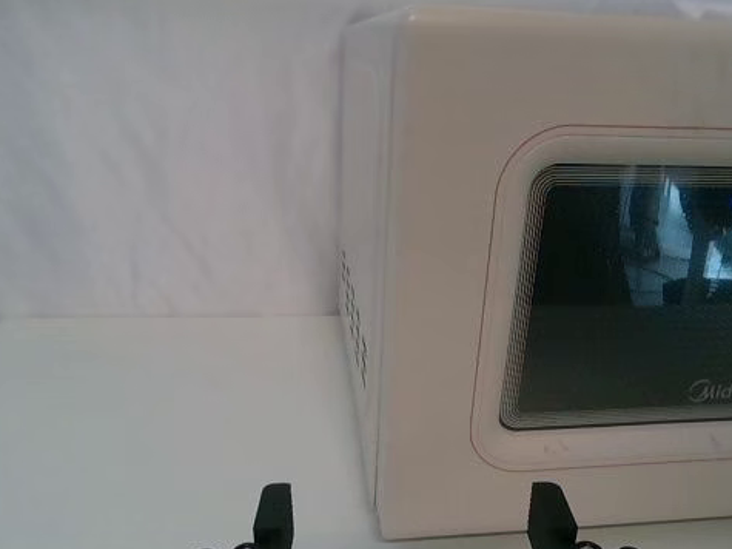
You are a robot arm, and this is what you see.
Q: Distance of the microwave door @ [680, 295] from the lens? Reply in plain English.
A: It's about 26.7 cm away.
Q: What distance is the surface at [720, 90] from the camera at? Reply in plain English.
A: That's 22.7 cm.
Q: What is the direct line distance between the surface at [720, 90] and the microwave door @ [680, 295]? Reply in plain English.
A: They're about 8.8 cm apart.
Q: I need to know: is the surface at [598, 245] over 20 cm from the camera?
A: yes
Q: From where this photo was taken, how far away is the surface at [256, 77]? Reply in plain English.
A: It's 49.3 cm away.
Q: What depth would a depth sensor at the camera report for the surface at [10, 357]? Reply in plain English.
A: It's about 48.2 cm away.
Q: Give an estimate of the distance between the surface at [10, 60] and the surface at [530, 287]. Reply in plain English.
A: Roughly 44.0 cm in a straight line.
